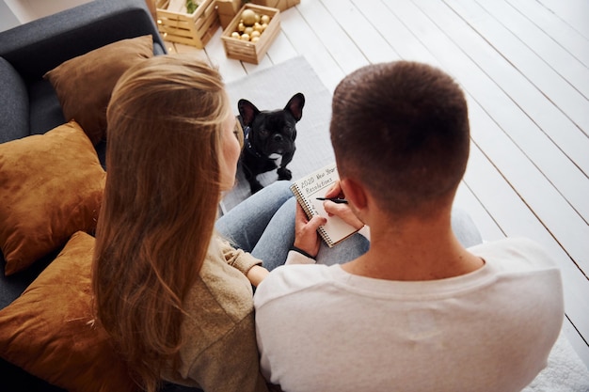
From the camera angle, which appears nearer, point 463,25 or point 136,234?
point 136,234

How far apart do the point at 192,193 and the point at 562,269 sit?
5.31 ft

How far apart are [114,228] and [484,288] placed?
0.69m

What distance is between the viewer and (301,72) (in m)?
2.32

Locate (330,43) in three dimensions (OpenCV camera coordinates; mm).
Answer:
(245, -1029, 2461)

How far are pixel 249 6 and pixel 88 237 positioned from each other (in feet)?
6.19

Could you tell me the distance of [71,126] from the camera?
1.54 metres

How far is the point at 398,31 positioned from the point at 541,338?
2.32m

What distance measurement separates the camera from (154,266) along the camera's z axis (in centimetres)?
71

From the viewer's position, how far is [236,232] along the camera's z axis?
1270 millimetres

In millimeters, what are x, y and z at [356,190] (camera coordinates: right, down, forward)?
(114, -10, 672)

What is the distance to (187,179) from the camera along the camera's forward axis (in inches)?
27.6

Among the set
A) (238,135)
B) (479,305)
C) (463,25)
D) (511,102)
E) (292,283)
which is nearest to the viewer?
(479,305)

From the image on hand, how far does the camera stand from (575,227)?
166 centimetres

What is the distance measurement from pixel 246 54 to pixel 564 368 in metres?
2.23

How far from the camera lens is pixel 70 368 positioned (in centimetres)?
88

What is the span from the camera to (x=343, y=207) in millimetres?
1146

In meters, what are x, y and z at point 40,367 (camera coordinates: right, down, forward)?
(-0.60, 0.41, 0.87)

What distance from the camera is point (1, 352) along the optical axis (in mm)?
845

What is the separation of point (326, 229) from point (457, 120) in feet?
2.05

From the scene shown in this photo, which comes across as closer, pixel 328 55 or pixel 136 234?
pixel 136 234

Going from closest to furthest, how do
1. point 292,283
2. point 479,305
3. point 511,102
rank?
point 479,305
point 292,283
point 511,102

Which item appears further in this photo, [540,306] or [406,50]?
[406,50]
